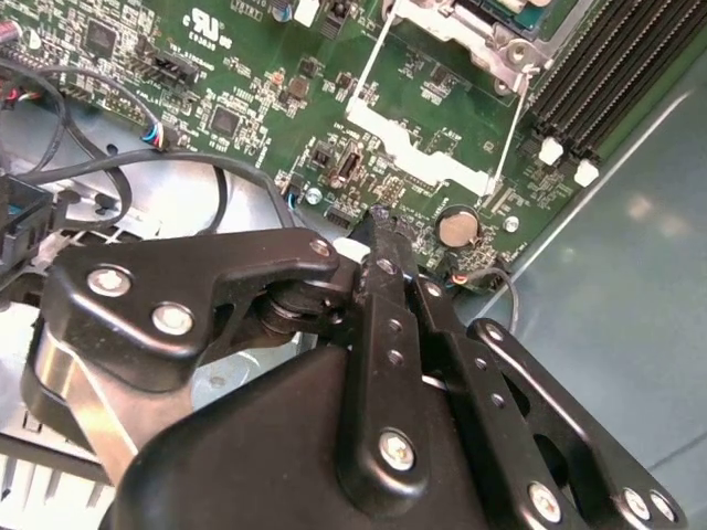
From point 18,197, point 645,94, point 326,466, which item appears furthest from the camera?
point 645,94

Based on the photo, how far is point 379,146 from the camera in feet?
0.667

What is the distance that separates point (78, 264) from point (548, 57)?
0.185 m

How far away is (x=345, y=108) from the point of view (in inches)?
7.64

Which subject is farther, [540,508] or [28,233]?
[28,233]

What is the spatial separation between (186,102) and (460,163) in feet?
0.420

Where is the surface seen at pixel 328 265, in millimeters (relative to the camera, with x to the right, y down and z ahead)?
(-6, 1, 112)

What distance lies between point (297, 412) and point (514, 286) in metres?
0.173

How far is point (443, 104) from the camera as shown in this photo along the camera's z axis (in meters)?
0.192

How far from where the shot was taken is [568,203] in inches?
8.49

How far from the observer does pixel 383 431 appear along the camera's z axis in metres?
0.064

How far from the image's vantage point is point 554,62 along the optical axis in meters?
0.179

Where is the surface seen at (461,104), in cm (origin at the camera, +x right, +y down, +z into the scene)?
(4.8, -7.0, 19.1)

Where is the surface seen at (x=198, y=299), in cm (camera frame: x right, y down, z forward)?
(-2.6, 0.6, 7.6)

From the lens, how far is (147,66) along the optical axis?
0.187 meters

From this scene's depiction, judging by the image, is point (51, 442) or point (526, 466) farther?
point (51, 442)

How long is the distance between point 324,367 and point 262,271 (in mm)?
26

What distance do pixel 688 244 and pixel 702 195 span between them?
0.76 inches

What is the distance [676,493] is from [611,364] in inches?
1.83

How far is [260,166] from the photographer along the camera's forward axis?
210 mm

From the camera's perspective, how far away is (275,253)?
101mm

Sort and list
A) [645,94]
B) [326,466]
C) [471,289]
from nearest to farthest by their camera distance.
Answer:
[326,466]
[645,94]
[471,289]
